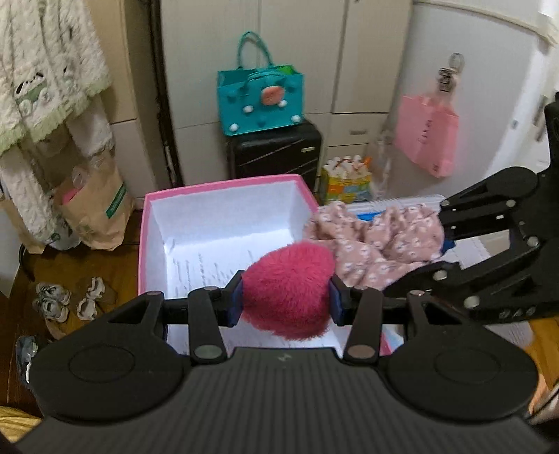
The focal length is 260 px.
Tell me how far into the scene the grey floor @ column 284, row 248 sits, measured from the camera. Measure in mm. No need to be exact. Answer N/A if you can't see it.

N/A

How far back from the lens is the open pink box @ column 150, row 224 in mm? No need to be exact. Answer N/A if you can't see it.

299

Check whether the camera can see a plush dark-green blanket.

No.

